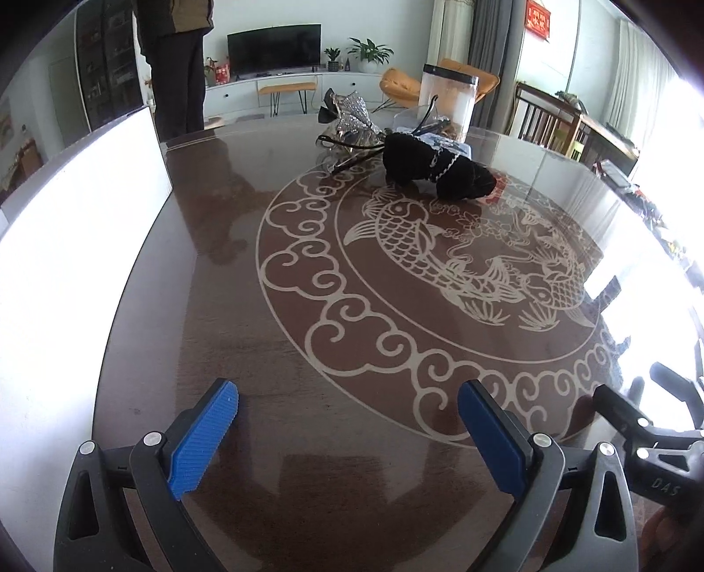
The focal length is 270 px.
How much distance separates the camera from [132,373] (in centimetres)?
11.7

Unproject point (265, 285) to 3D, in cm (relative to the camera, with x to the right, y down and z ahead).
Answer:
(-4.8, -1.1, 15.7)

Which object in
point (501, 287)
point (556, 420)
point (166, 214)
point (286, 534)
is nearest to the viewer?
point (286, 534)

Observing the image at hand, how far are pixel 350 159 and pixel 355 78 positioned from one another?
236.3cm

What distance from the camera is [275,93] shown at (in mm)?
1788

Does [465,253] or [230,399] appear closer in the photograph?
[230,399]

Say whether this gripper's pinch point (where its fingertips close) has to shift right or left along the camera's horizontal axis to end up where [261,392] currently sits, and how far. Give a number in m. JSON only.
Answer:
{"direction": "left", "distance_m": 0.039}

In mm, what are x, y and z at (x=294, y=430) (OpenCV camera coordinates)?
(-22, 56, 109)

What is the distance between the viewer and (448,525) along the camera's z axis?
0.272ft

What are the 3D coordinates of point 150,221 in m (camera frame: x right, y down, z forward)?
(-0.176, -0.074, 0.191)

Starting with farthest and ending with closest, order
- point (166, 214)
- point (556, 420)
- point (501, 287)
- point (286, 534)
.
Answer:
point (166, 214)
point (501, 287)
point (556, 420)
point (286, 534)

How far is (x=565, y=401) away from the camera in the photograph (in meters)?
0.12

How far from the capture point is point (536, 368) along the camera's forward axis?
0.13 m

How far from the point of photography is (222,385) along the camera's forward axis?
0.339 feet

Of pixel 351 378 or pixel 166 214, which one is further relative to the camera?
pixel 166 214

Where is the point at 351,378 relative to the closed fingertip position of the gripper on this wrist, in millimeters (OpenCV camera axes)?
(3, 0, -5)

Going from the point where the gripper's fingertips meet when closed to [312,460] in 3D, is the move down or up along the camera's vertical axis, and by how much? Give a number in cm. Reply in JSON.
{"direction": "down", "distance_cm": 3.2}

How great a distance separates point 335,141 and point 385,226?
104 mm

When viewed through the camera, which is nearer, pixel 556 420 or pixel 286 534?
pixel 286 534

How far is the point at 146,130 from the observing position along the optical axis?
0.16m

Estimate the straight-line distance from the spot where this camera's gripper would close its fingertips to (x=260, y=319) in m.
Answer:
0.05

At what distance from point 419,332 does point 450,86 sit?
0.34 metres

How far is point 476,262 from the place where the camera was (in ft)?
0.58

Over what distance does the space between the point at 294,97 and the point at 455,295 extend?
2502 millimetres

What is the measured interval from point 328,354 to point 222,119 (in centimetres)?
266.7

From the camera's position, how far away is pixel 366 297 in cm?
15.4

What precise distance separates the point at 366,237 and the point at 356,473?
0.15m
